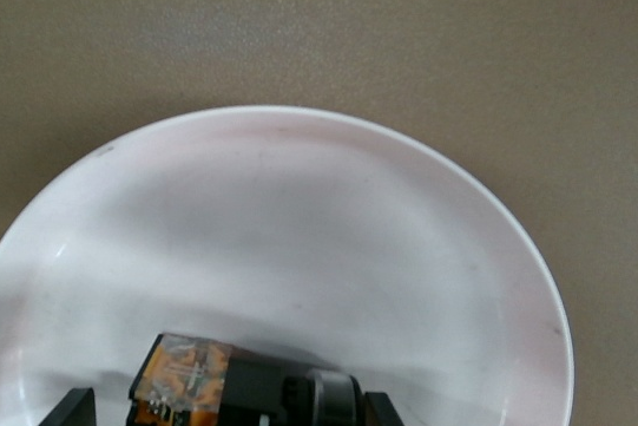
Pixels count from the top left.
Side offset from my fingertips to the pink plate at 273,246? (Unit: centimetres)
Right by 1.4 centimetres.
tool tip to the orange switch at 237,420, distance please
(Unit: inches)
1.6 inches.
